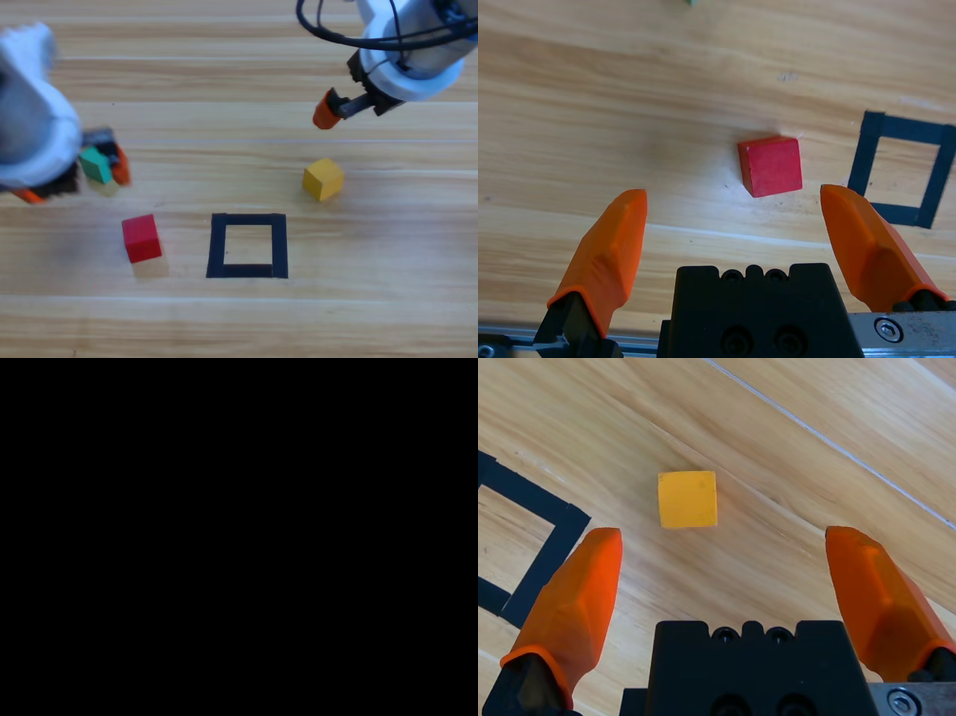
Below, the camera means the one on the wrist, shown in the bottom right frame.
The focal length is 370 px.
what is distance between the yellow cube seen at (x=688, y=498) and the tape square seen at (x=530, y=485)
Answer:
I get 4.9 inches.
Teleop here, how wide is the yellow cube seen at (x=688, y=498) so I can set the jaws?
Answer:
roughly 1.6 inches
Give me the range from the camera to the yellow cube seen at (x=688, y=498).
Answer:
Roughly 10.2 inches from the viewpoint.
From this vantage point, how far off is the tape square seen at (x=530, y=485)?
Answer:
Estimated at 11.1 inches.
